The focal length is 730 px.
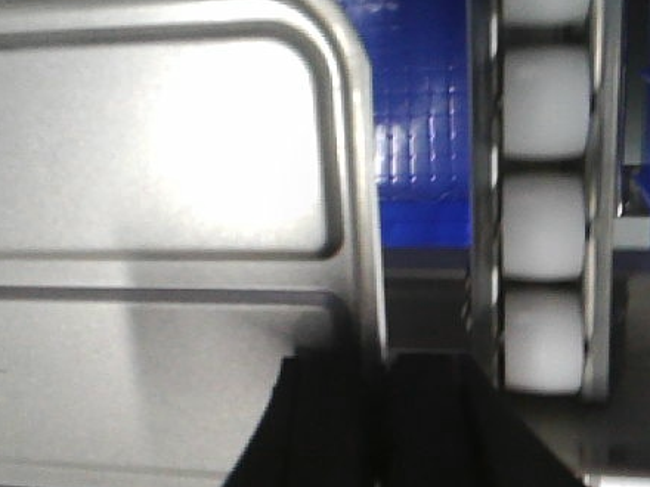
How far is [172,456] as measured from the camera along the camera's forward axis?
0.438 ft

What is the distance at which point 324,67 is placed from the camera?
0.352 feet

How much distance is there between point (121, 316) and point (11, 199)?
26mm

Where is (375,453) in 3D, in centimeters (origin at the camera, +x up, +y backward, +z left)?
(-2.6, -9.1, -0.6)

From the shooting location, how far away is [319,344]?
117 mm

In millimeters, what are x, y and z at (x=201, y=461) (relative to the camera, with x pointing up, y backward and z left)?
(-38, -132, 21)

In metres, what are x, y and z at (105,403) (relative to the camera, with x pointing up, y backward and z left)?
(-0.028, -0.131, 0.038)

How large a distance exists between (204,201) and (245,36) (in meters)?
0.027

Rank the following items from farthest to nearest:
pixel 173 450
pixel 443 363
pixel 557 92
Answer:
pixel 557 92, pixel 173 450, pixel 443 363

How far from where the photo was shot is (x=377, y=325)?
0.384 ft

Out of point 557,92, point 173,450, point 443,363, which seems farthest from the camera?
point 557,92

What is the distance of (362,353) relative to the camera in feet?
0.379

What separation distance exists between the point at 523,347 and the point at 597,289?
27mm

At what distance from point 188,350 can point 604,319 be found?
138 millimetres

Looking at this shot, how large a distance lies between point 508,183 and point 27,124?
133mm

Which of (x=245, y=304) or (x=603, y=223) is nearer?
(x=245, y=304)

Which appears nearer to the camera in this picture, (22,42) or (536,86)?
(22,42)

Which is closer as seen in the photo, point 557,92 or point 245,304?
point 245,304

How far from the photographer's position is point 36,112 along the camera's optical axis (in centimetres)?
12.1

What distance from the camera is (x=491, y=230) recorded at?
21.1 centimetres

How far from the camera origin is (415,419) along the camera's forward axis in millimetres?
94

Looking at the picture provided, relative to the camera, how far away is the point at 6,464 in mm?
145

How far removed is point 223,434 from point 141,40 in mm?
67
